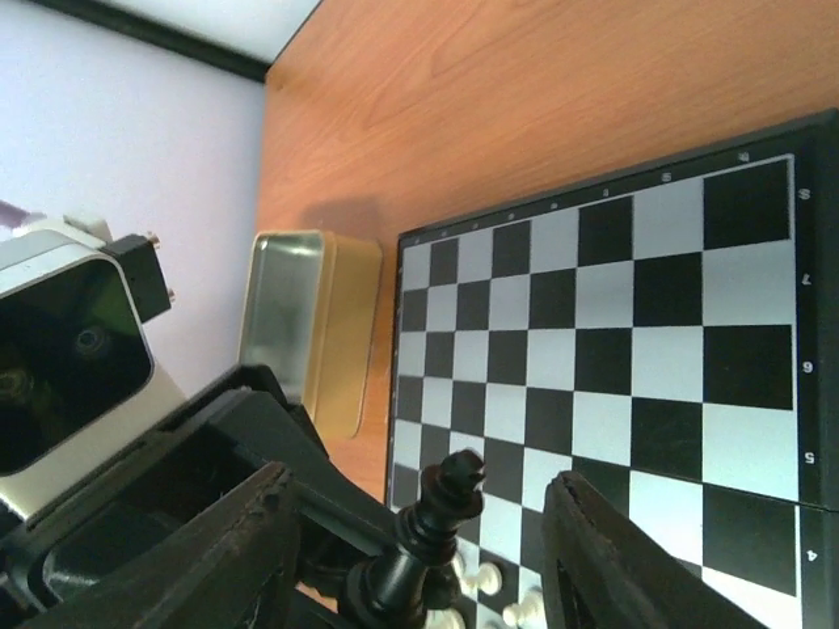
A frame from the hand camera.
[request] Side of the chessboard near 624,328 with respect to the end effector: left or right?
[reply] right
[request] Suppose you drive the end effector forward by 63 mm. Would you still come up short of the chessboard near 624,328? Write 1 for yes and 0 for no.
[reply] 1
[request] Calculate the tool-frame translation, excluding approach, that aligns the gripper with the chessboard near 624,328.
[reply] 93 mm right, 44 mm down
